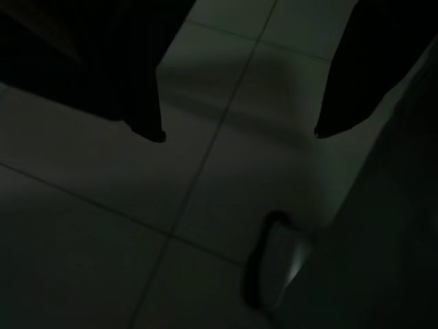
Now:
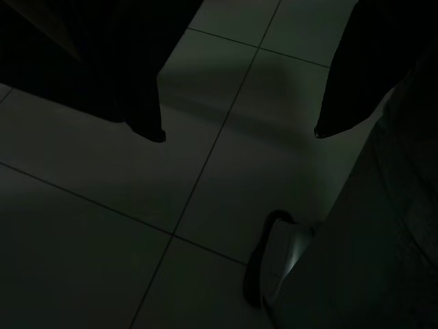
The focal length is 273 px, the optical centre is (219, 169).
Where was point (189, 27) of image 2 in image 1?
[185, 22]
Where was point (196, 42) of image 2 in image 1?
[193, 36]
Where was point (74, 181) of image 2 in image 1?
[73, 182]
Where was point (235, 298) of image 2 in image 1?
[231, 299]
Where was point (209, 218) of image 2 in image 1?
[206, 218]
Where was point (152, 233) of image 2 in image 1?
[150, 234]
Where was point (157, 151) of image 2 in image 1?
[154, 151]
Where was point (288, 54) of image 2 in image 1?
[288, 47]
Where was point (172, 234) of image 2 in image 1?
[170, 234]
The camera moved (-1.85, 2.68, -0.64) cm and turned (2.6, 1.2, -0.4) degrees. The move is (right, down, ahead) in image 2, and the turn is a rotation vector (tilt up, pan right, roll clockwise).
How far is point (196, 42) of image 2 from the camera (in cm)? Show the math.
Match in image 1: (193, 36)
Lens distortion: small
With the camera's turn undone = (193, 36) rotated by (-2.6, -1.2, 0.4) degrees = (189, 51)
Disparity in y = 51 - 42 = 9 px, too small to triangulate
Estimated depth ≈ 79.3 cm
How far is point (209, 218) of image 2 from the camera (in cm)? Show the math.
Match in image 1: (206, 218)
Lens distortion: small
With the camera's turn undone = (206, 218) rotated by (-2.6, -1.2, 0.4) degrees = (200, 231)
Disparity in y = 231 - 218 = 13 px
Pixels from centre = 231 - 169 = 62 px
Depth = (focal length × move down - pixels from centre × move ahead) / disparity = (273 × 2.68 - 62 × (-0.64)) / 13 = (731.64 - (-39.68)) / 13 = 771.32 / 13 = 59.3 cm
